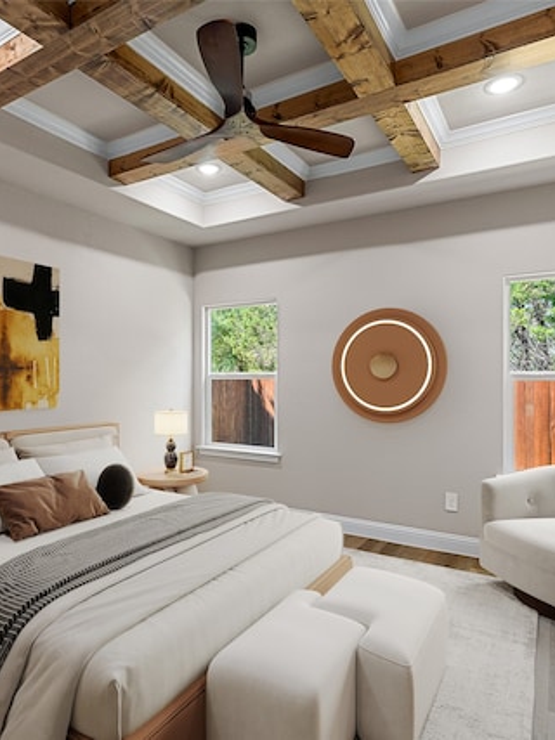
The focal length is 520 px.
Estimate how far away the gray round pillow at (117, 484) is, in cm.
325.2
